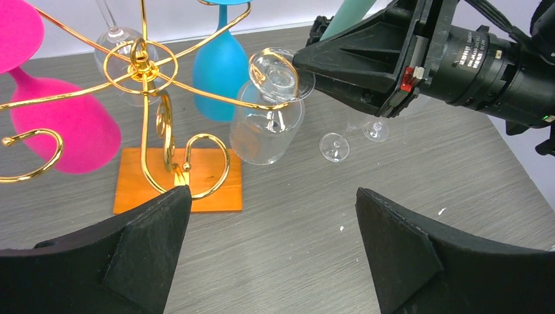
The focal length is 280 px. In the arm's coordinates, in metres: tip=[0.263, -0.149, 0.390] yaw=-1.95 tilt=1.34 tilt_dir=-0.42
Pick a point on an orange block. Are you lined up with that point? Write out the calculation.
Orange block: pixel (135, 192)
Going straight down, the gripper lands at: (235, 266)
Gap right in the picture ≈ -0.177 m
Gap up in the picture ≈ 0.111 m
Picture right, in the arm's axes = (cos(yaw), sin(yaw)) = (cos(-1.95), sin(-1.95)) = (-0.370, -0.929)
Picture up, in the arm's axes = (-sin(yaw), cos(yaw)) = (0.929, -0.370)
Move = gap right × picture right + gap up × picture up = -0.177 × (-0.370, -0.929) + 0.111 × (0.929, -0.370) = (0.169, 0.123) m
Goal = tip + move = (0.263, -0.149) + (0.169, 0.123) = (0.432, -0.026) m
Length of the move = √(0.169² + 0.123²) = 0.209 m
Lined up (within 0.02 m)? 0.209 ≥ 0.02, so no
